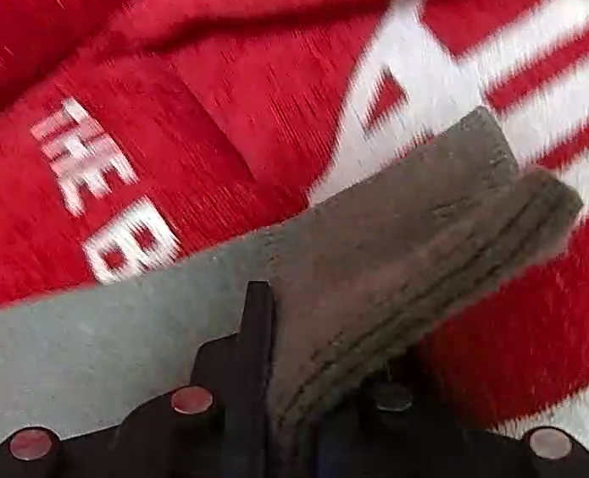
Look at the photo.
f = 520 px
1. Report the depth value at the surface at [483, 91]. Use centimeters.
I'd say 15.5 centimeters.
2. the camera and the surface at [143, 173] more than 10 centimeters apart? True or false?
True
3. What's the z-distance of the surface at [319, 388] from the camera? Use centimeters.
The camera is 8.2 centimeters from the surface at [319, 388].
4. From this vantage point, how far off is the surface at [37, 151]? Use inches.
Roughly 9.9 inches.
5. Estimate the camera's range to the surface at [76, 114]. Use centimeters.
Approximately 26.0 centimeters.
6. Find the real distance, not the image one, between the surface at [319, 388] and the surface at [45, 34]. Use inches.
Roughly 11.2 inches.
